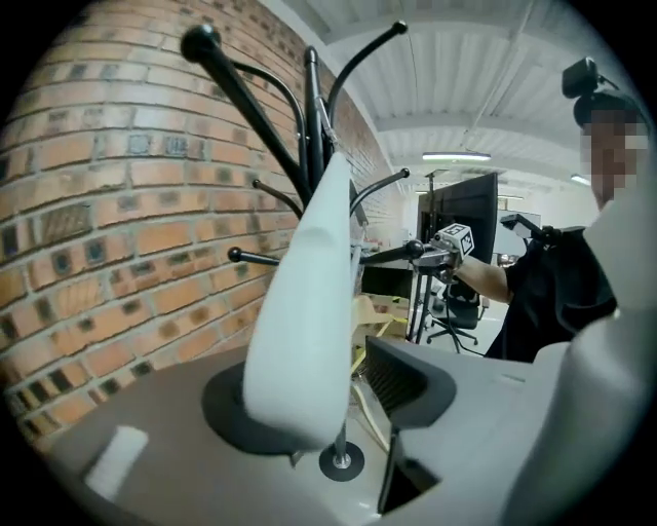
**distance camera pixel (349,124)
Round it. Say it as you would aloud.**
Ninety-one centimetres.

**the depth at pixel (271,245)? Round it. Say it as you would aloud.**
Forty-seven centimetres.

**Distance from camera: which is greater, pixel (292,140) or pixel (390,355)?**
Pixel (292,140).

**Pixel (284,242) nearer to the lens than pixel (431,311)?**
Yep.

